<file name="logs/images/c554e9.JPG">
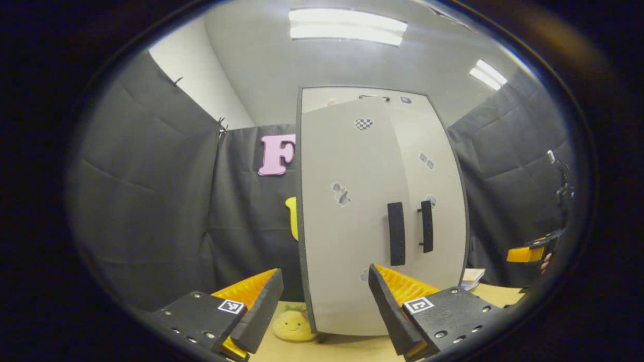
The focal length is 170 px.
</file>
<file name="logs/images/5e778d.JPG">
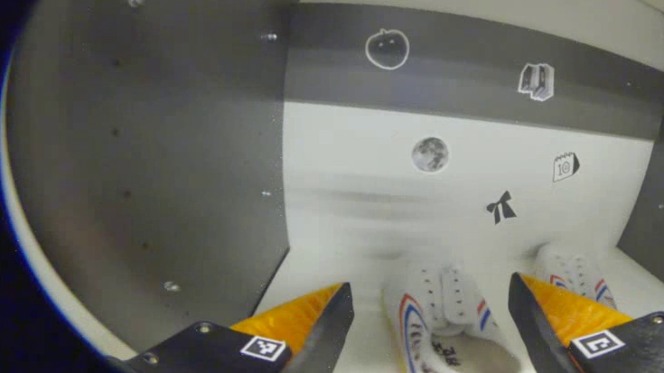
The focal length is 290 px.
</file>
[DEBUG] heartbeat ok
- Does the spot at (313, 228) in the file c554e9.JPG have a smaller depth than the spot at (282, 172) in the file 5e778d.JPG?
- No
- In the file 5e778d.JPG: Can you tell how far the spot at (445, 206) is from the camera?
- Approx. 32.5 cm
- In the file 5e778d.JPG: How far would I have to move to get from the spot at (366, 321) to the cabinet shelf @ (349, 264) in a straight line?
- Approx. 10.7 cm
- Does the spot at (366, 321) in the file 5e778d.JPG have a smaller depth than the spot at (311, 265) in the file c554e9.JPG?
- Yes
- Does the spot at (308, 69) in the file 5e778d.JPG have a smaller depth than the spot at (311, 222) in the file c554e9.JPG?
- Yes
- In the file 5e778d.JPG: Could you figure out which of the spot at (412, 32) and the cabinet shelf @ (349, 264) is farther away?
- The cabinet shelf @ (349, 264)
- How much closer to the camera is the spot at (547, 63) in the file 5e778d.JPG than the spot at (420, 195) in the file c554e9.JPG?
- 19.3 cm
